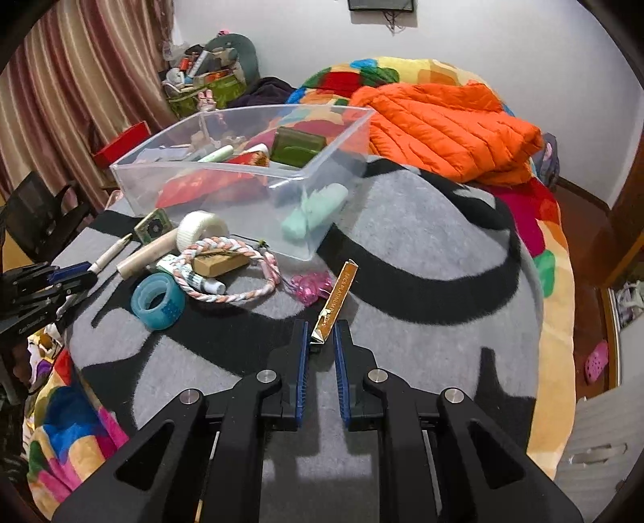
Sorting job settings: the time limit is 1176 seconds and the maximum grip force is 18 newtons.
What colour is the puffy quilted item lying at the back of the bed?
The puffy quilted item is orange.
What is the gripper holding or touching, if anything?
A thin brown-orange wrapped packet
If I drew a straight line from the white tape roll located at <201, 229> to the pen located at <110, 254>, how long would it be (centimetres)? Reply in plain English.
About 15.3 centimeters, straight-line.
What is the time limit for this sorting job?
1176 seconds
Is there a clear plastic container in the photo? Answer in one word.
Yes
